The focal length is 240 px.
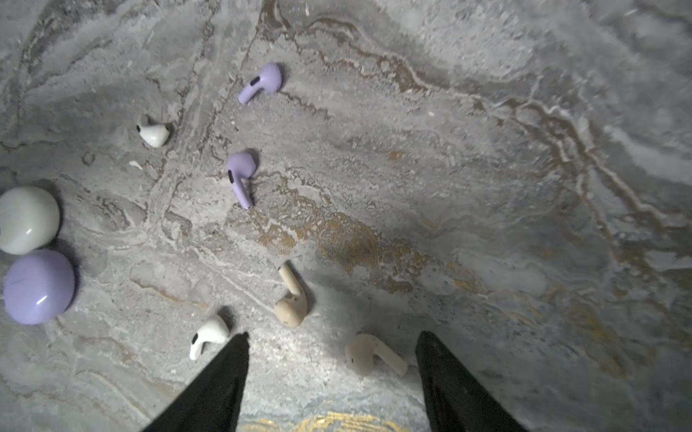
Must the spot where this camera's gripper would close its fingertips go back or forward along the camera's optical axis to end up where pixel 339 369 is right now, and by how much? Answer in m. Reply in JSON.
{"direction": "forward", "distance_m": 0.036}

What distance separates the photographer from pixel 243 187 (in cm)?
14.7

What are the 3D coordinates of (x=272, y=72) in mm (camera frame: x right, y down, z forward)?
(-36, -77, 144)

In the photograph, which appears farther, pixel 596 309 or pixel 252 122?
pixel 252 122

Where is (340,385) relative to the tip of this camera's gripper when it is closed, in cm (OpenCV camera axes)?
(0.5, 3.8, 3.5)

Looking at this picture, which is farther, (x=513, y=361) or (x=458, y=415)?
(x=513, y=361)

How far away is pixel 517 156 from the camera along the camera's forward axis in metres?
0.12

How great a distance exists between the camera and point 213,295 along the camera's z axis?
0.15 meters

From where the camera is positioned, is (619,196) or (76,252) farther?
(76,252)

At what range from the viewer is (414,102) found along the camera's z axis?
0.13 m

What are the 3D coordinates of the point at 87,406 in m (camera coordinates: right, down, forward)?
(-0.175, 0.132, 0.172)

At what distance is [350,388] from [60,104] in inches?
12.26

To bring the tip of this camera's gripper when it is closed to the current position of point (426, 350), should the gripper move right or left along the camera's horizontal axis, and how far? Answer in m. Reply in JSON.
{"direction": "right", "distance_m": 0.035}

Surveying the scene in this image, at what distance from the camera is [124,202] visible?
7.08 inches

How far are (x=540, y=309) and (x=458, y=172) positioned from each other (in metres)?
0.07

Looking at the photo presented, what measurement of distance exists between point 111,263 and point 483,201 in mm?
248

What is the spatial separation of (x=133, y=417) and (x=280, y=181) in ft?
0.59

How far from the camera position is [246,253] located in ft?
0.49

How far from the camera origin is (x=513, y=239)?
0.378 ft

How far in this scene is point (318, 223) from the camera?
0.461ft

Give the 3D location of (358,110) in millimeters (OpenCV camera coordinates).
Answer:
(15, -54, 140)

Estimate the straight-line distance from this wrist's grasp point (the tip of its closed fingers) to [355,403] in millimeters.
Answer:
57

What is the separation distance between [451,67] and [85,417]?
322 millimetres

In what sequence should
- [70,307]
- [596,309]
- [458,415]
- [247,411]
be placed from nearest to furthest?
[458,415] → [596,309] → [247,411] → [70,307]

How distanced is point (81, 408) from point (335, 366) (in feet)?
0.63

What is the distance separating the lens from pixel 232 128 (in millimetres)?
161

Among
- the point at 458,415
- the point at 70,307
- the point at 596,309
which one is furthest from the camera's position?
the point at 70,307
